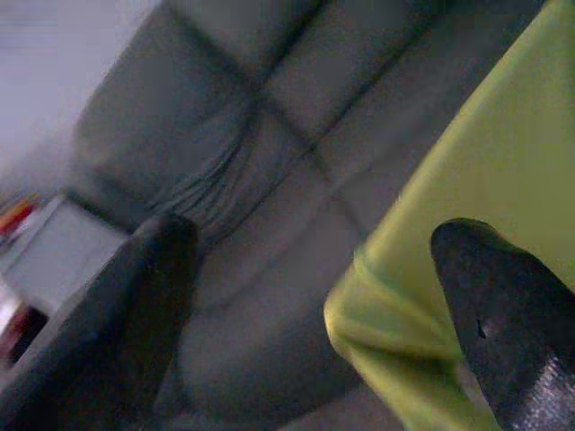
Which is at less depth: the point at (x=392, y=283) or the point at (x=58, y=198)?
point at (x=392, y=283)

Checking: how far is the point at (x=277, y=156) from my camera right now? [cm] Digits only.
101.1

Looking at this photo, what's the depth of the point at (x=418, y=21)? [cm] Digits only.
90.0

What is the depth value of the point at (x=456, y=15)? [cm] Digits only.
86.6

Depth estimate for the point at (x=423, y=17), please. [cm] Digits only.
89.9

